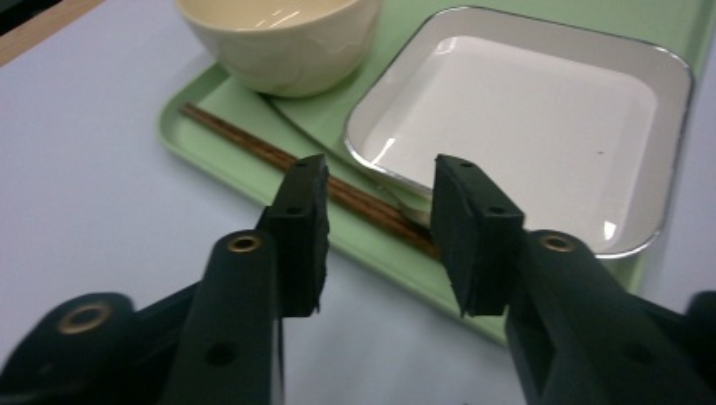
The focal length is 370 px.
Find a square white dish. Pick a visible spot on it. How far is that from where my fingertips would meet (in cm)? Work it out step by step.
Where the fingertips would meet: pixel (374, 186), depth ≈ 10.8 cm
Square white dish: pixel (542, 98), depth ≈ 22.7 cm
Ahead = object depth − fingertip depth = 22.7 − 10.8 = 11.9 cm
Right of the fingertips ≈ 11.0 cm
Down from the fingertips ≈ -6.0 cm
Distance = √(ahead² + right² + down²) = √(11.9² + 11.0² + (-6.0)²) = 17.3 cm
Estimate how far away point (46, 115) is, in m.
0.257
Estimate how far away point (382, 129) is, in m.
0.222
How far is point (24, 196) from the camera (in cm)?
21.5
